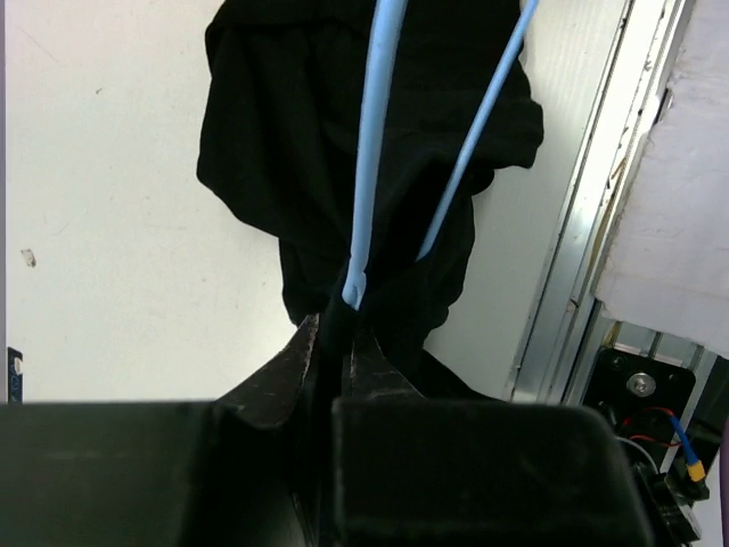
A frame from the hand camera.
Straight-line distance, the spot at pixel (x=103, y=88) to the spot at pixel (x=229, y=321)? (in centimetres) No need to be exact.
32 cm
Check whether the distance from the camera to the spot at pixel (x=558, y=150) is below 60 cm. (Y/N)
Y
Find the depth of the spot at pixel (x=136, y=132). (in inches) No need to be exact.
20 in
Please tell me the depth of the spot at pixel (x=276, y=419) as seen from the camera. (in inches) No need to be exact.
3 in
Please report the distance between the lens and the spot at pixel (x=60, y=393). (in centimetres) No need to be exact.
65 cm
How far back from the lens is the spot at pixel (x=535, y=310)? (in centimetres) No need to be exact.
39 cm
